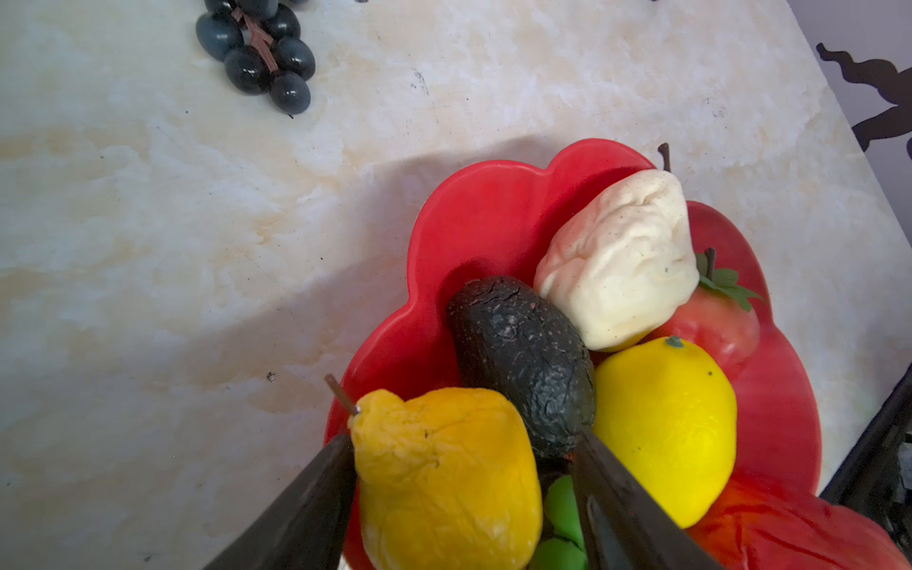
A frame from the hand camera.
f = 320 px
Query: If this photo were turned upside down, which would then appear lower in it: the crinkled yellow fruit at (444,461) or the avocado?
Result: the avocado
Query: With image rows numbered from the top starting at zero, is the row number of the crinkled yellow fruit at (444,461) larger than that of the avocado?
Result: yes
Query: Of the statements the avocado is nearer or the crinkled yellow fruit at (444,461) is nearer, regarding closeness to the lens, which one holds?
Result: the crinkled yellow fruit is nearer
